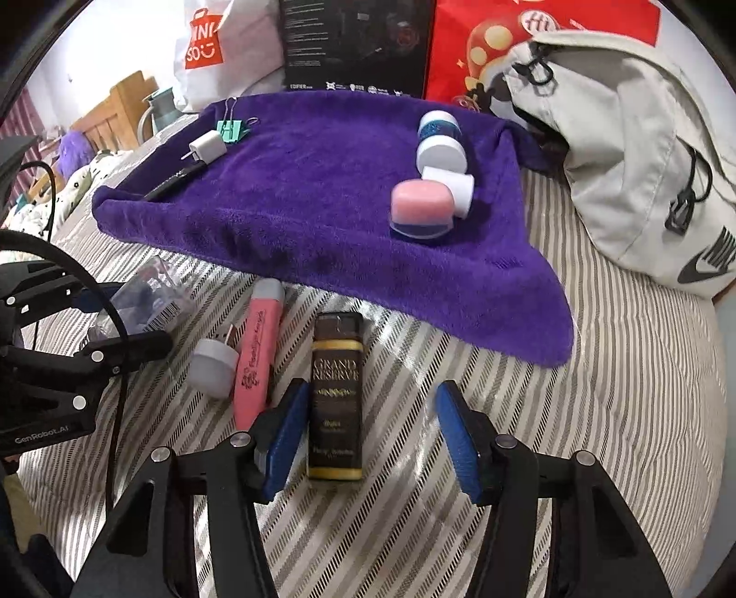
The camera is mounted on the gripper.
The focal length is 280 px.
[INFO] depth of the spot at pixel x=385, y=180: 192 millimetres
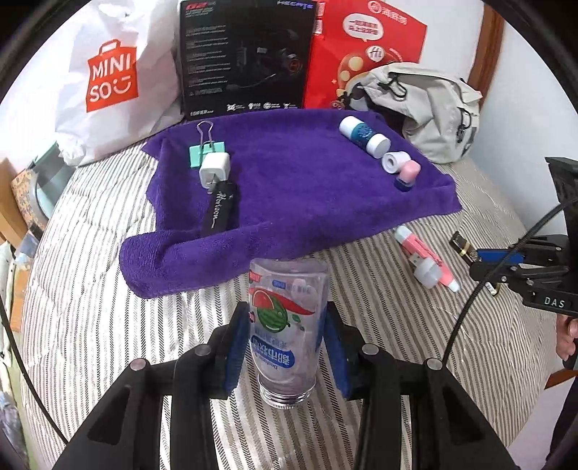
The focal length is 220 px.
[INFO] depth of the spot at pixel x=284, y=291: 96 millimetres
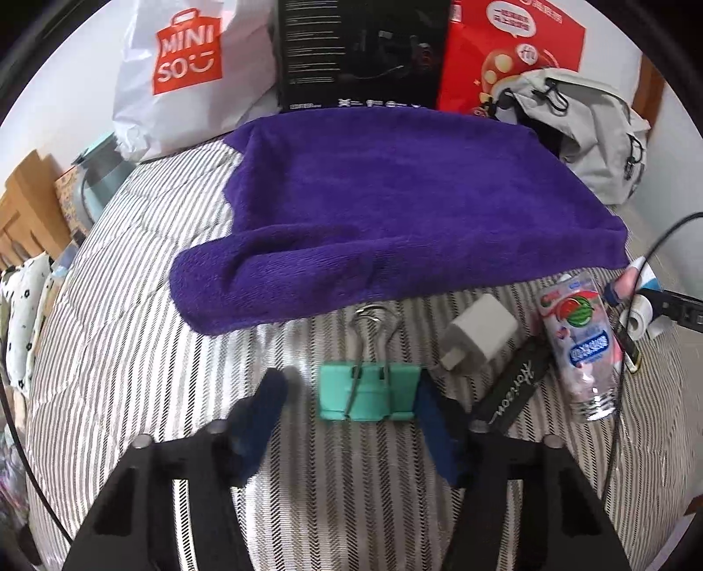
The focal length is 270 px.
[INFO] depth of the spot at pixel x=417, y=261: 124 millimetres
